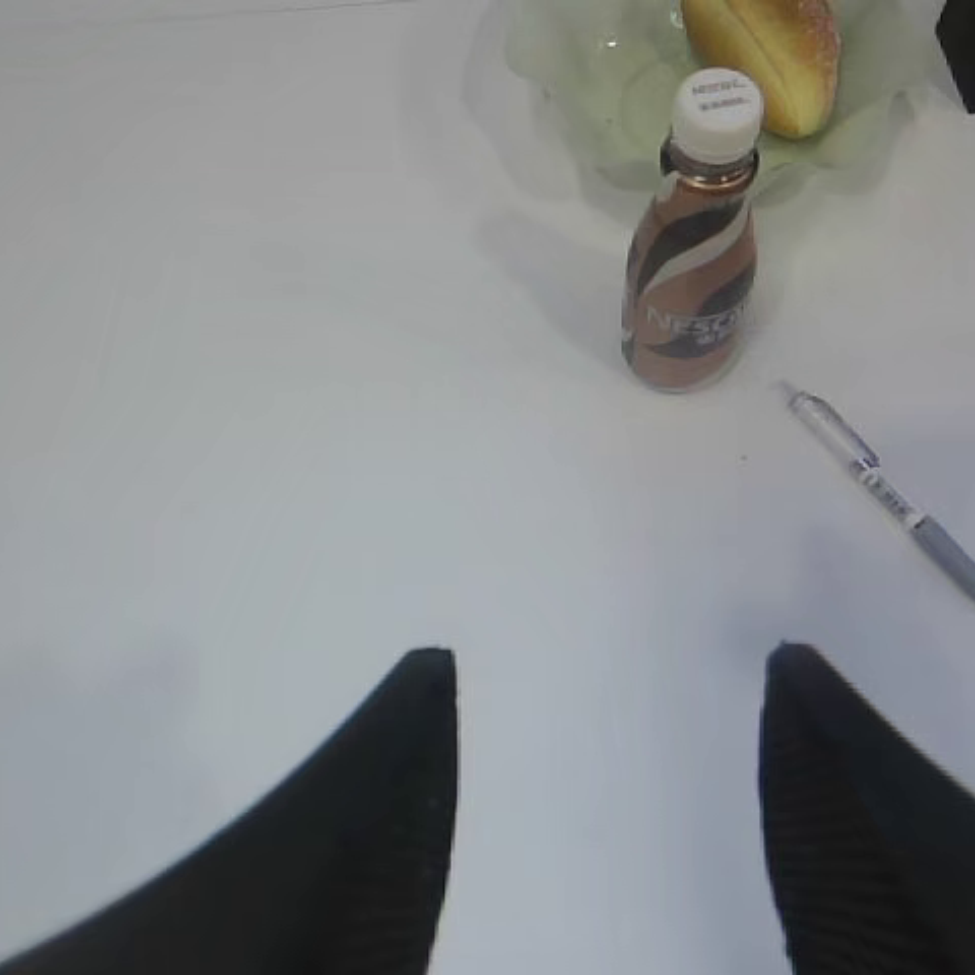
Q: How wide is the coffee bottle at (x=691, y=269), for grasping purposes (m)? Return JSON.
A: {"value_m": 0.045}
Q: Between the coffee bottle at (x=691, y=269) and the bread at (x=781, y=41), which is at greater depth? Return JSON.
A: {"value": "bread"}
